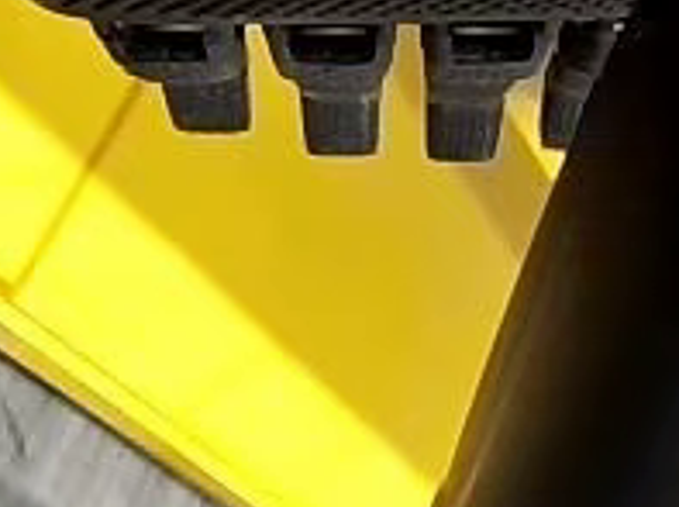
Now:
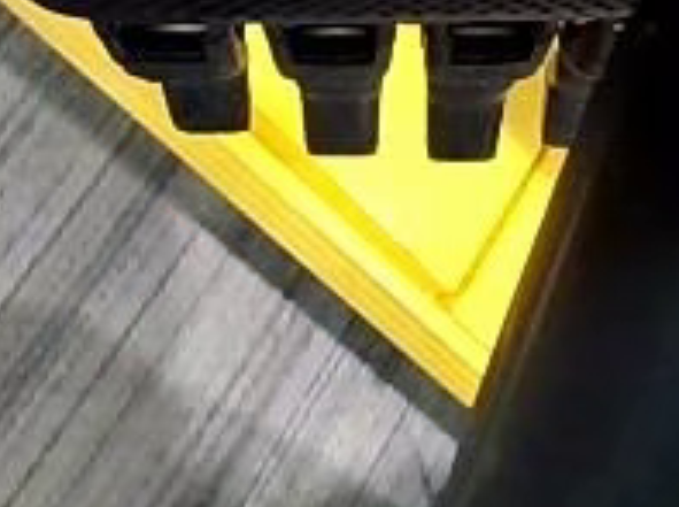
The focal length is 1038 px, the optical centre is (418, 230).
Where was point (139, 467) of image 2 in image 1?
out of view
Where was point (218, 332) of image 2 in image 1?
out of view
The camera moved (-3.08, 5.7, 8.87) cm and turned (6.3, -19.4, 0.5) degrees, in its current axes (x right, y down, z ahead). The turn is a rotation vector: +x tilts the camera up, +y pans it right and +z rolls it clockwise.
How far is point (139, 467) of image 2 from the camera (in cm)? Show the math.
In image 1: out of view, so can't triangulate
Estimated depth: about 58.3 cm
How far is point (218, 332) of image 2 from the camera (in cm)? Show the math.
In image 1: out of view, so can't triangulate
Estimated depth: about 61.1 cm
